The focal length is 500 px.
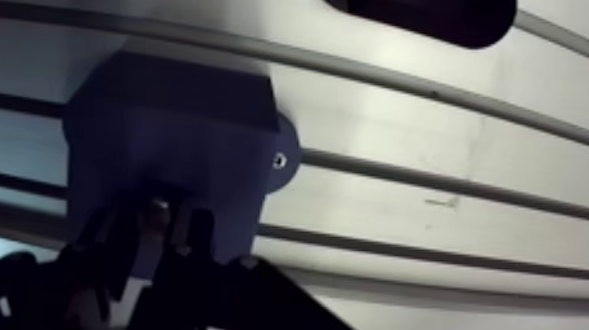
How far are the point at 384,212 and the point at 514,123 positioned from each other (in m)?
0.090

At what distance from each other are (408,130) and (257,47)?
0.289 ft

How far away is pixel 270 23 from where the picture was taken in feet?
0.724

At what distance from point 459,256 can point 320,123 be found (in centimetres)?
13.5

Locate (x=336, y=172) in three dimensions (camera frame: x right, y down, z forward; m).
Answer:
(0.022, 0.004, 0.261)

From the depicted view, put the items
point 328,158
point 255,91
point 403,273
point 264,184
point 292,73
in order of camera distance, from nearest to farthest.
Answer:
1. point 264,184
2. point 255,91
3. point 292,73
4. point 328,158
5. point 403,273

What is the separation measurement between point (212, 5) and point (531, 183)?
0.683 ft

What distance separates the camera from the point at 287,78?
23.4cm

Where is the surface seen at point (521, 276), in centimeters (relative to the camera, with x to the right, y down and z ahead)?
(16.0, 7.7, 31.6)

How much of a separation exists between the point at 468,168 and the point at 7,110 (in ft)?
0.829

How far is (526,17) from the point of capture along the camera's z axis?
0.763 feet

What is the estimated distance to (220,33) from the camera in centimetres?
22.2

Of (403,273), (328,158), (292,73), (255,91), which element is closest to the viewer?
(255,91)

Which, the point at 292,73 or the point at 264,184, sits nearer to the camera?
the point at 264,184

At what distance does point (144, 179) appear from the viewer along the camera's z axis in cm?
17.4

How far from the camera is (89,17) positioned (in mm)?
214

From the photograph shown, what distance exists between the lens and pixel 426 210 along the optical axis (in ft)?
0.913

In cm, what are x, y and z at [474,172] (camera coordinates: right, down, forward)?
(10.3, 0.4, 26.9)

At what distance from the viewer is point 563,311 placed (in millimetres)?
328

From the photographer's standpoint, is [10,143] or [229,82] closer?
[229,82]

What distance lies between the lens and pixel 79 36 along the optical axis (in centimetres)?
21.4

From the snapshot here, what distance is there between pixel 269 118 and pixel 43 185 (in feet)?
0.507

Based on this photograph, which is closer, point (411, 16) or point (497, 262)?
point (411, 16)
